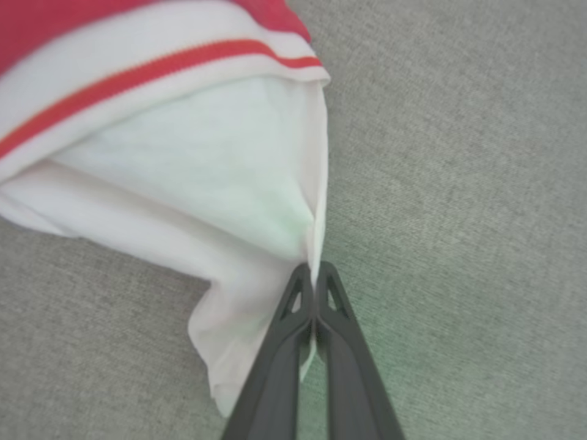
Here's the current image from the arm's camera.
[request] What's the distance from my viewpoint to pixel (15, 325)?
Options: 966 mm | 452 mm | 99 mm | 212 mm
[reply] 99 mm
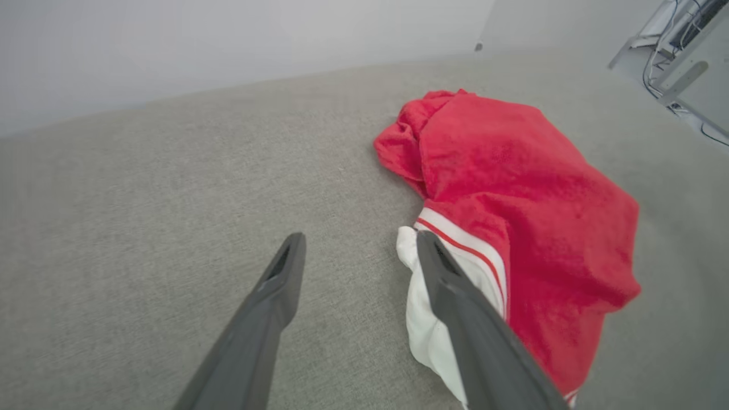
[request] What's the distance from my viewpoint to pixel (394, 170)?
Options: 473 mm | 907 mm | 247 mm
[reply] 247 mm
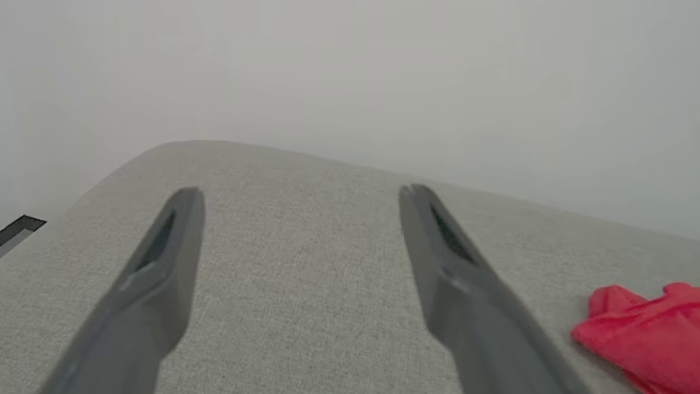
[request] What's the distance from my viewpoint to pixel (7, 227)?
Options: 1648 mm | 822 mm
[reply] 822 mm
